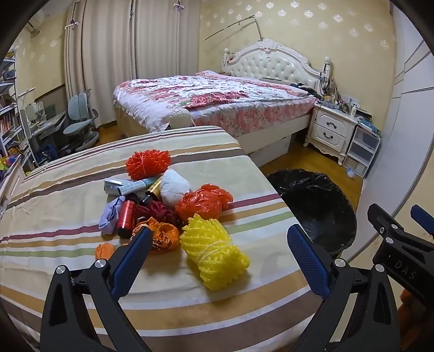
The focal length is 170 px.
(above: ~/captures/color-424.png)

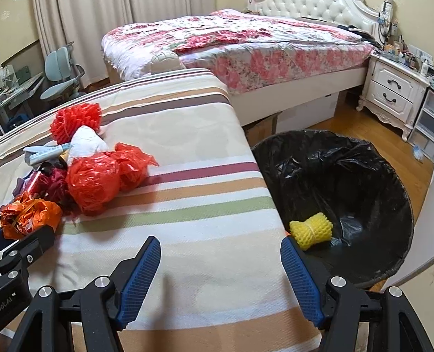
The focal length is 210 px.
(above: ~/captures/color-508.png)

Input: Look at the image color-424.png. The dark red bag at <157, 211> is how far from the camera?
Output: 19.9 centimeters
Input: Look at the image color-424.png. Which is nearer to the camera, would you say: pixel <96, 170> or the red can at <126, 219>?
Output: the red can at <126, 219>
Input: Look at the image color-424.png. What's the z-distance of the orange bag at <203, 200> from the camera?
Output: 18.9 centimeters
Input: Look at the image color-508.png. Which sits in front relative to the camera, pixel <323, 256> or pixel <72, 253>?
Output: pixel <72, 253>
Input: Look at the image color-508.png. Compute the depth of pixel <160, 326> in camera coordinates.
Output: 9.8 centimeters
